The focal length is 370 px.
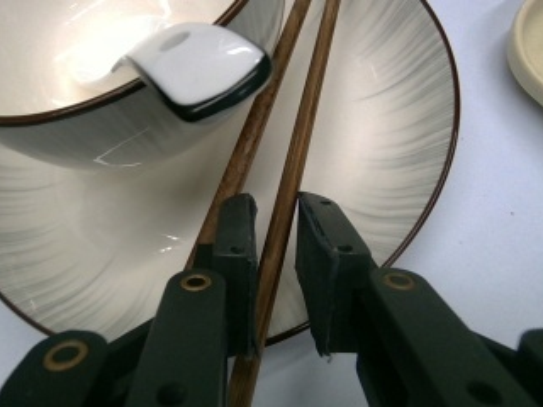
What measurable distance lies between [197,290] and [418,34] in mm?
120

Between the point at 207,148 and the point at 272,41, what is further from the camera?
the point at 207,148

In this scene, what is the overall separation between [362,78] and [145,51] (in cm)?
10.2

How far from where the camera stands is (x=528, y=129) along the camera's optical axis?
0.474 feet

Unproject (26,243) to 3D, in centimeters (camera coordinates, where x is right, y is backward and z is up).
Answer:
(-9.0, -12.7, -1.5)

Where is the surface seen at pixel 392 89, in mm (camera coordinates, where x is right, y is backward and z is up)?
(44, -140, 42)

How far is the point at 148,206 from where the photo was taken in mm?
140

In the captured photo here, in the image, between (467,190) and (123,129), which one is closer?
(123,129)

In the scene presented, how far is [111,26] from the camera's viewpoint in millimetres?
144

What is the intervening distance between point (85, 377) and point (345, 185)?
105 millimetres

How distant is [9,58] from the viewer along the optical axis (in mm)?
120

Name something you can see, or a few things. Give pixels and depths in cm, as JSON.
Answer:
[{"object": "white spoon", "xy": [201, 70], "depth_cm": 5.8}]

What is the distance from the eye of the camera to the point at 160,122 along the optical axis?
0.297ft

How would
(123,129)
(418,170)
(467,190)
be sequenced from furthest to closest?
(467,190) > (418,170) > (123,129)

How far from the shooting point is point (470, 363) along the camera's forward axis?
53 millimetres

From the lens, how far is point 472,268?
128 millimetres

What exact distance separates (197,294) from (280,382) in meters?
0.070

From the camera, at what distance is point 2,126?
0.080 meters
